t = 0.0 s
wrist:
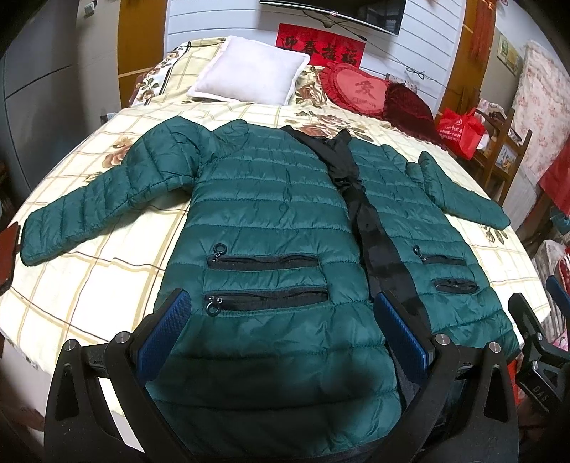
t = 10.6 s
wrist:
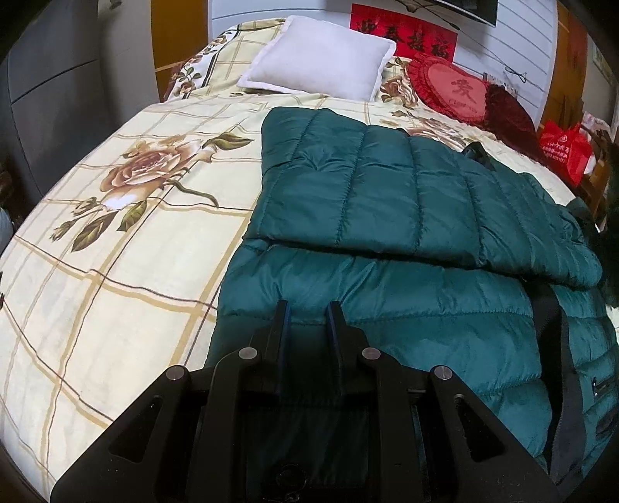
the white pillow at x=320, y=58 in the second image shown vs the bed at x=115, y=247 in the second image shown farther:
white pillow
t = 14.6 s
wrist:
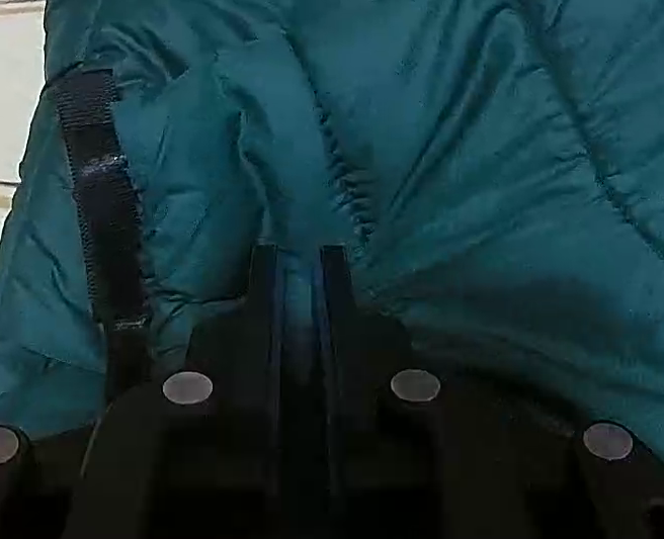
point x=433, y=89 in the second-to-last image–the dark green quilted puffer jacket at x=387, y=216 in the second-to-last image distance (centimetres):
98.4
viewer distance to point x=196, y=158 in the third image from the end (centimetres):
30.0
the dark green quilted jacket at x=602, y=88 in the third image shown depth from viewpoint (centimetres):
11.9
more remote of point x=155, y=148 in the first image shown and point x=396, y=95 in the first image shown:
point x=396, y=95 in the first image shown
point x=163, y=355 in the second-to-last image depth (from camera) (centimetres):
11.4
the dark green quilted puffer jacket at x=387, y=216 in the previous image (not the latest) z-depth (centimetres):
13.5
